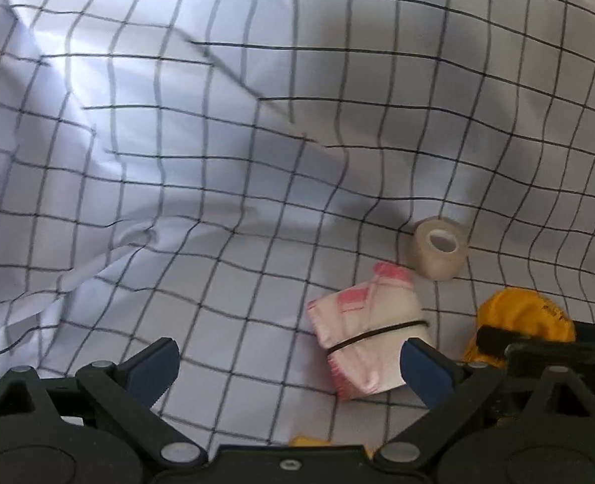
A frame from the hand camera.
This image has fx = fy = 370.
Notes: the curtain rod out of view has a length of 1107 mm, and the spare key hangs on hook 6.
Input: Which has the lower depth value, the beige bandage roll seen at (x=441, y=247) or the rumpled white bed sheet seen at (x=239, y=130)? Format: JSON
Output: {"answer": "rumpled white bed sheet"}
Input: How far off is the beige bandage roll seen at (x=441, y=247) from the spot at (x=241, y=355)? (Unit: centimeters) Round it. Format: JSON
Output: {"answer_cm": 19}
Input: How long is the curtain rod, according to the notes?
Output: 1107 mm
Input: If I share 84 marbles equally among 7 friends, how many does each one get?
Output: Each friend gets 12 marbles.
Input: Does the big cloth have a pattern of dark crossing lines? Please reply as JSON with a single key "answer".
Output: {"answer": "yes"}
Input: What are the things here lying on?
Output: A rumpled white checked cloth
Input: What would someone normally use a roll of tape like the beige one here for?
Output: It is normally used for sticking things together or holding something in place.
